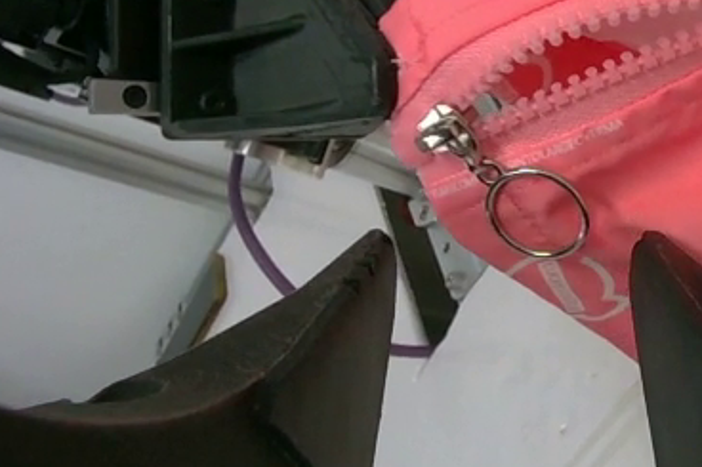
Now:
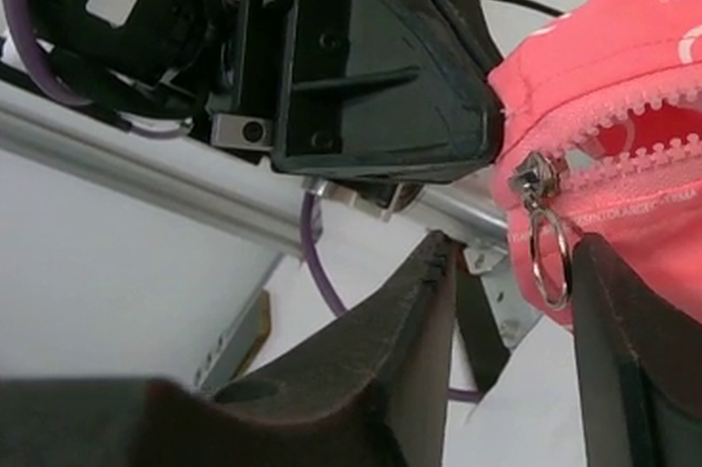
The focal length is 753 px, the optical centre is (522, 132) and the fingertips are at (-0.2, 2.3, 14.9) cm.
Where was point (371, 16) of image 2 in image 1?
out of view
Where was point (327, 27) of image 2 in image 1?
out of view
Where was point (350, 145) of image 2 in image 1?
[243, 106]
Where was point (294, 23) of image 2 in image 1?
out of view
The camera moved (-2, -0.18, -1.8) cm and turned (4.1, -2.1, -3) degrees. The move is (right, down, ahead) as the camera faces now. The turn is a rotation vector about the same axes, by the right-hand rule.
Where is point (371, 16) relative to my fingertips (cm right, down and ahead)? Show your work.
Match in image 1: out of view, so can't triangulate
Estimated depth ≈ 21.3 cm
Right of the camera = (x − centre x) × depth ÷ focal length = (371 − 522) × 21.3 ÷ 753 = -4.3 cm
Down from the camera = (y − centre y) × depth ÷ focal length = (16 − 132) × 21.3 ÷ 753 = -3.3 cm
Offset = (right, down, depth) − fingertips = (-4.3, -3.3, 21.3) − (-0.2, 2.3, 14.9) = (-4.1, -5.6, 6.4) cm
Between the fingers? no
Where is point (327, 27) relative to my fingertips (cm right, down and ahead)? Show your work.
Match in image 1: out of view, so can't triangulate
Estimated depth ≈ 22.0 cm
Right of the camera = (x − centre x) × depth ÷ focal length = (327 − 522) × 22.0 ÷ 753 = -5.7 cm
Down from the camera = (y − centre y) × depth ÷ focal length = (27 − 132) × 22.0 ÷ 753 = -3.1 cm
Offset = (right, down, depth) − fingertips = (-5.7, -3.1, 22.0) − (-0.2, 2.3, 14.9) = (-5.5, -5.4, 7.1) cm
Between the fingers? no
